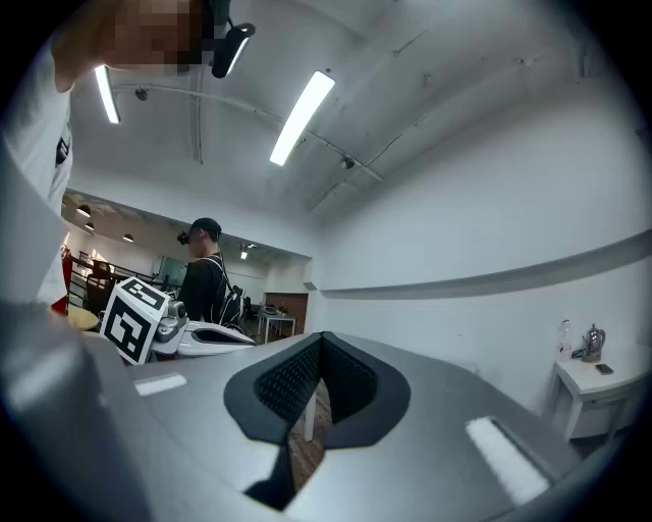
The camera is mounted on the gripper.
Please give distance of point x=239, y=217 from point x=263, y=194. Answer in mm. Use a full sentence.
As the crow flies, point x=239, y=217 to point x=263, y=194 is 738 millimetres.

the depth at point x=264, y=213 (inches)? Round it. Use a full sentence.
Looking through the camera, point x=264, y=213 is about 116 inches away.

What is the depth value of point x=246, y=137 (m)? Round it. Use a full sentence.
Point x=246, y=137 lies at roughly 1.85 metres from the camera.

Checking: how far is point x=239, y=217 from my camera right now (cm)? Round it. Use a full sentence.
In this image, the depth of point x=239, y=217 is roughly 268 centimetres.

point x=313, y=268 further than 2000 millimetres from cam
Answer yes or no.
yes

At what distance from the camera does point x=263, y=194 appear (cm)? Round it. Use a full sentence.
In this image, the depth of point x=263, y=194 is roughly 300 centimetres.

